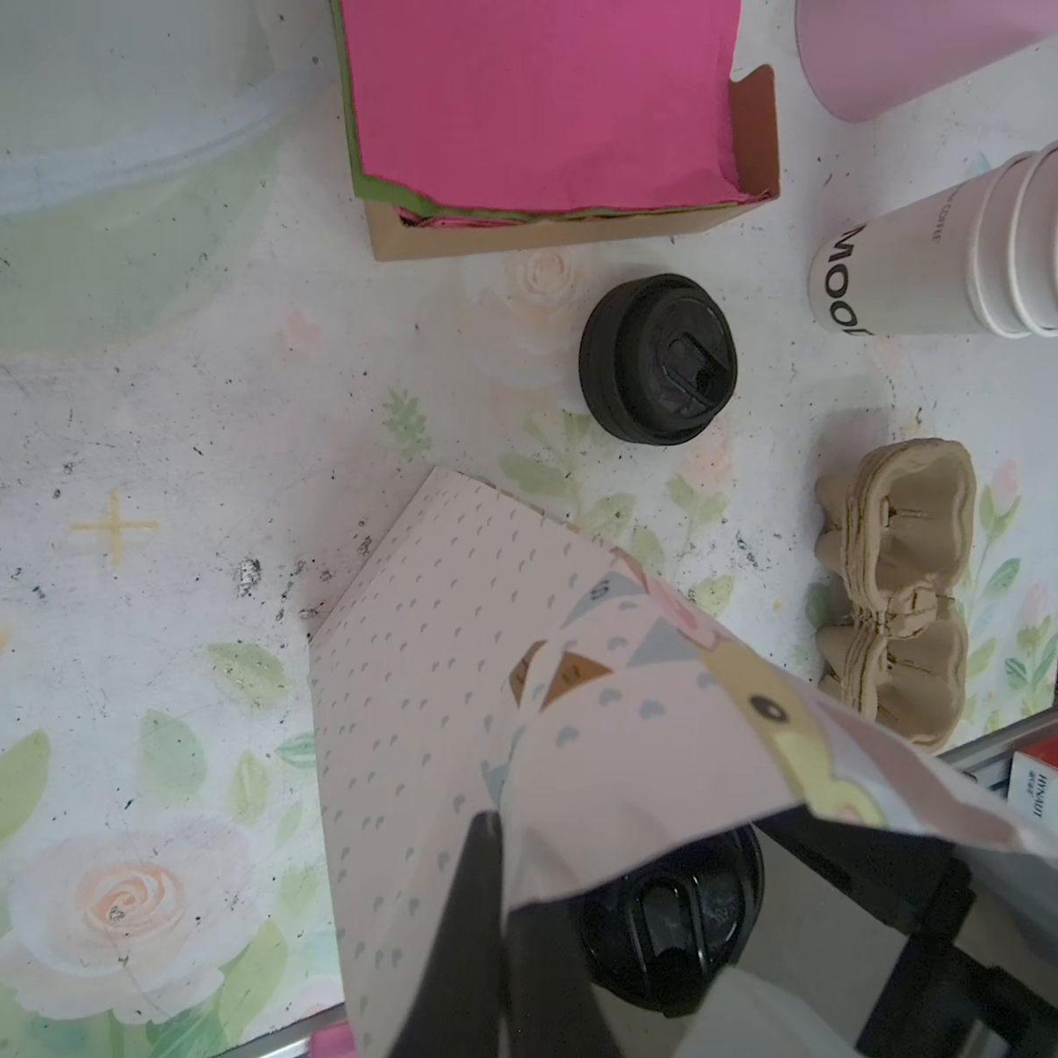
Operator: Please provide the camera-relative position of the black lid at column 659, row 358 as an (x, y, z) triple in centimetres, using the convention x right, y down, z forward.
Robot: (8.2, -7.8, 32.1)
